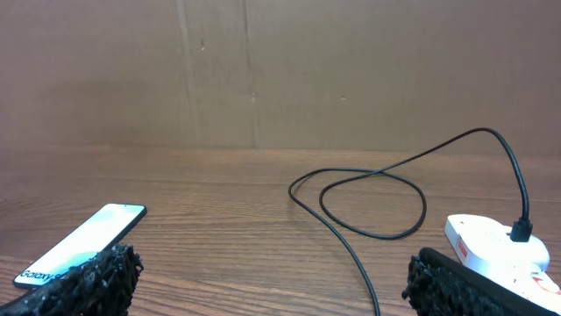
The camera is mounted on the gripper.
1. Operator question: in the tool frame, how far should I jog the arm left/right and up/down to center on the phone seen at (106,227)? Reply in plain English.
To center the phone seen at (106,227) on the tool axis, the gripper moves 24.6 centimeters left and 18.8 centimeters down.
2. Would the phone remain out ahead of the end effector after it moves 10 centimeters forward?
yes
